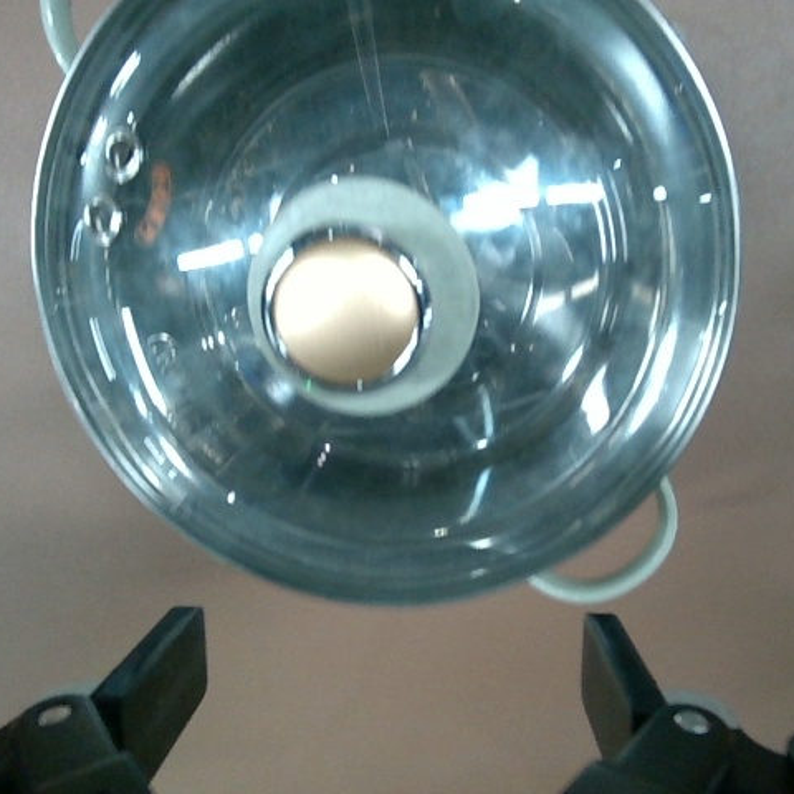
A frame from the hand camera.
(1) Hey, how wide's the tan knob, in metres?
Solution: 0.037 meters wide.
(2) Along the viewing direction, how far away is the tan knob, in metres?
Solution: 0.163 meters or so.
